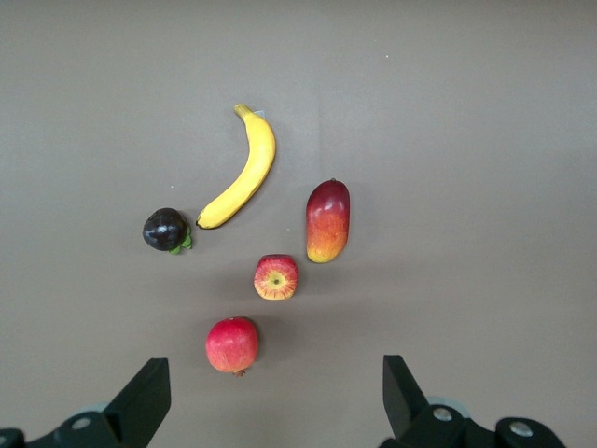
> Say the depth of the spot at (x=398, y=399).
roughly 5 in
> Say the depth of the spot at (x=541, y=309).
roughly 23 in
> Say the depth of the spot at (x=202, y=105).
roughly 21 in
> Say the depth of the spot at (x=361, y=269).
roughly 22 in
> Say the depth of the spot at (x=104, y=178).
roughly 21 in
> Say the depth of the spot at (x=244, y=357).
roughly 20 in
